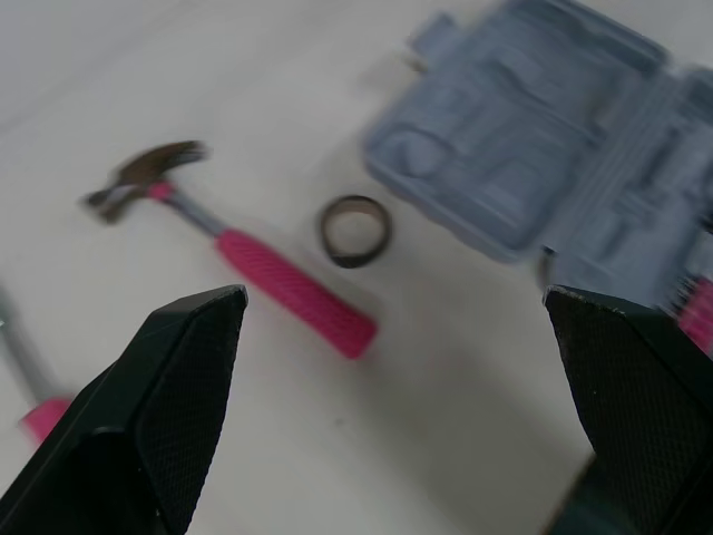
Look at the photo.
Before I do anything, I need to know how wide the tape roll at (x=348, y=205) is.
Approx. 4.2 centimeters
